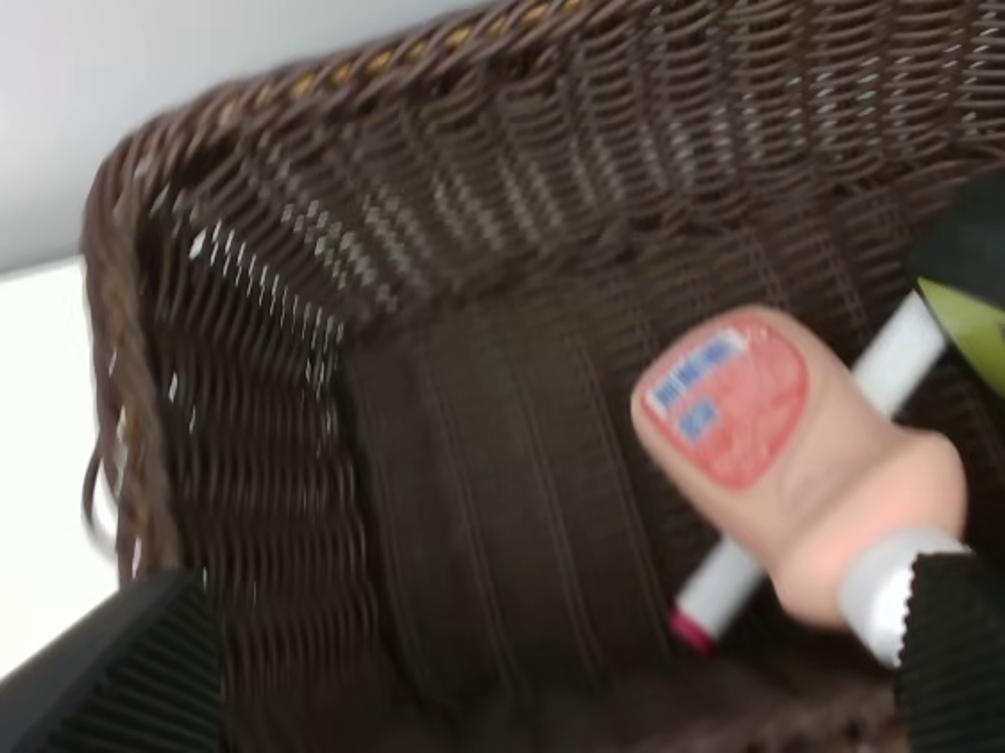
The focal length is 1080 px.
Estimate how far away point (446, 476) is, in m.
0.329
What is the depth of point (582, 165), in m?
0.314
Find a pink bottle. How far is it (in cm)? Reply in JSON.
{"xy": [751, 414], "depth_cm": 27.1}
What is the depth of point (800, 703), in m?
0.236
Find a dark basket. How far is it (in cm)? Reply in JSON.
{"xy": [388, 270], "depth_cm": 33.6}
